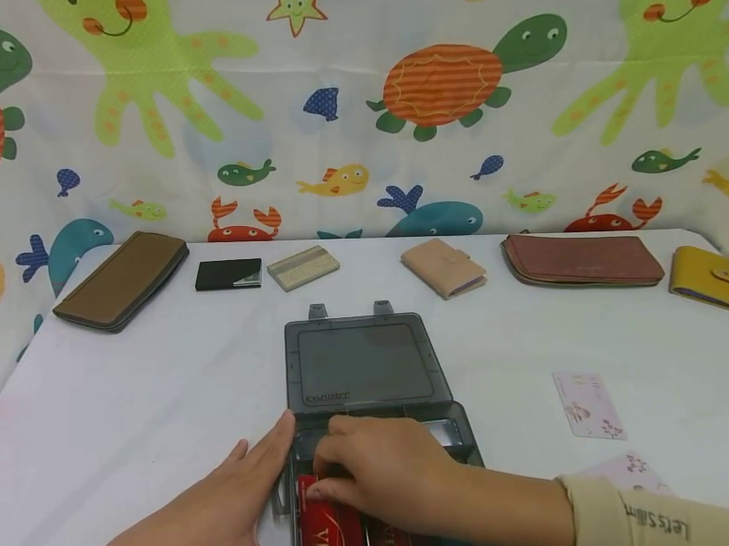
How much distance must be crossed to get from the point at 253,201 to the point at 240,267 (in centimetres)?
11.9

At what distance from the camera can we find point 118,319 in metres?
0.519

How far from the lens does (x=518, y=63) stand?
54.3cm

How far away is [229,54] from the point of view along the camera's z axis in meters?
0.482

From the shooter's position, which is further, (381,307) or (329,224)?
(329,224)

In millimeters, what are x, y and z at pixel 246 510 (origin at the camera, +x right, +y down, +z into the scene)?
(-96, 216, 327)

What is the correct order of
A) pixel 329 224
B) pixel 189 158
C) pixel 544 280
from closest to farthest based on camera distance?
pixel 189 158 → pixel 544 280 → pixel 329 224

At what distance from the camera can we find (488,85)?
56.0 centimetres

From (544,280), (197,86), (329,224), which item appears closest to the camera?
(197,86)

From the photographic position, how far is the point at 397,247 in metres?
0.672

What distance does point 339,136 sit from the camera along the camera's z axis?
58.2 centimetres

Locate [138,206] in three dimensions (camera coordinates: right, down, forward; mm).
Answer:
(-355, -118, 623)

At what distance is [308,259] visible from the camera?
64.2 cm

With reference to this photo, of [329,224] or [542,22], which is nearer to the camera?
[542,22]

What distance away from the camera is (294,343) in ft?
1.753

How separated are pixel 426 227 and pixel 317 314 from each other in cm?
28.1

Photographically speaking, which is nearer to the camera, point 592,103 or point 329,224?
point 592,103

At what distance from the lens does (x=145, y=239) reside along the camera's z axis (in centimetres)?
63.0

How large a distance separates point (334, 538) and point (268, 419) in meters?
0.141

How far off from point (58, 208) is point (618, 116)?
0.802 meters

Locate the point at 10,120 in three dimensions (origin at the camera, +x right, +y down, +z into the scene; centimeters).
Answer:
(-43.3, -21.0, 46.8)

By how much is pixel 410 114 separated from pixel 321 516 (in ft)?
1.732

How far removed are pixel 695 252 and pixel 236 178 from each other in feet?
2.243
